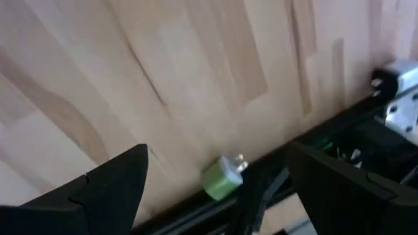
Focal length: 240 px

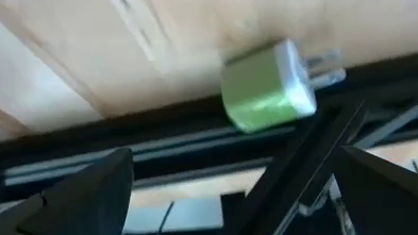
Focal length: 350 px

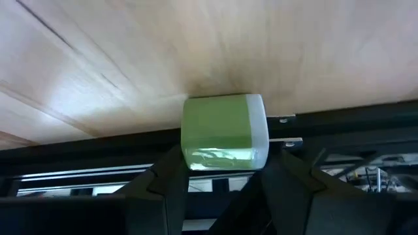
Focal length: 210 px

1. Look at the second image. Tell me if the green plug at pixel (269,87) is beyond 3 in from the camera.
yes
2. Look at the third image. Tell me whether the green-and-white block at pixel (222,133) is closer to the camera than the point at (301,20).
no
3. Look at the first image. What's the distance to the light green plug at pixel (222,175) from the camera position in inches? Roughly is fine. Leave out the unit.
10
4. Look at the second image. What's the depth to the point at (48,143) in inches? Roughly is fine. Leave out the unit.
8
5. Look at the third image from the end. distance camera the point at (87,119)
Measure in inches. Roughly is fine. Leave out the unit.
8
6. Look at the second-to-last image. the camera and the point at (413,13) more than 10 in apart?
no
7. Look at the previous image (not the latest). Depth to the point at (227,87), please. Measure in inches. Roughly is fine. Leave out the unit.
6
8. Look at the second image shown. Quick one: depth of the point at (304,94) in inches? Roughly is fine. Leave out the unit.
6
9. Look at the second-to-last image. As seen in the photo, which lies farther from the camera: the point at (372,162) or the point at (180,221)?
point at (180,221)
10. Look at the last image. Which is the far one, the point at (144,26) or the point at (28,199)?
point at (144,26)
